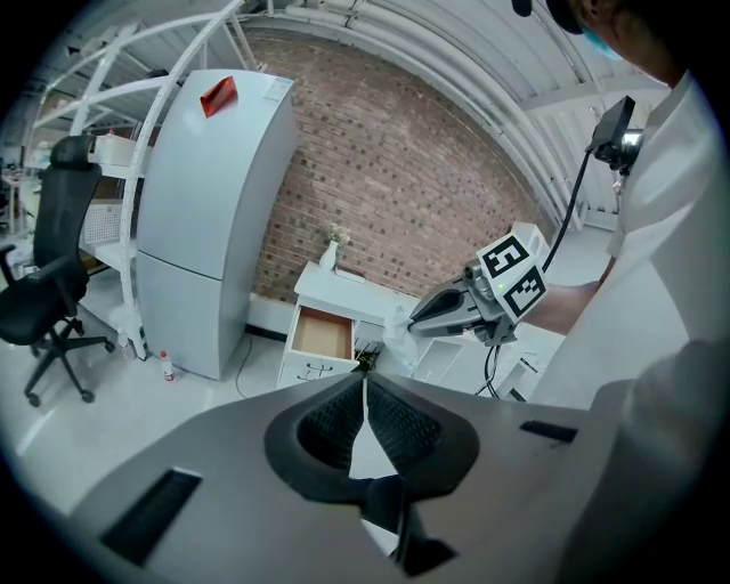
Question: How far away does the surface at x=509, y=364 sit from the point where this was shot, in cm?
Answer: Roughly 151.2 cm

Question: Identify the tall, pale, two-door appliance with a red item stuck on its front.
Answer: A refrigerator

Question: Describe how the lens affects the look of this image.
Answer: The view is strongly curved by a fisheye lens, with dark corners around the edges.

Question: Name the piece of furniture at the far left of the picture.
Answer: It is a black office chair on wheels.

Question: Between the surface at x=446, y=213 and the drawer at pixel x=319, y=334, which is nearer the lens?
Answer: The drawer at pixel x=319, y=334

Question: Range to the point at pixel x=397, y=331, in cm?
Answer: Roughly 24.4 cm

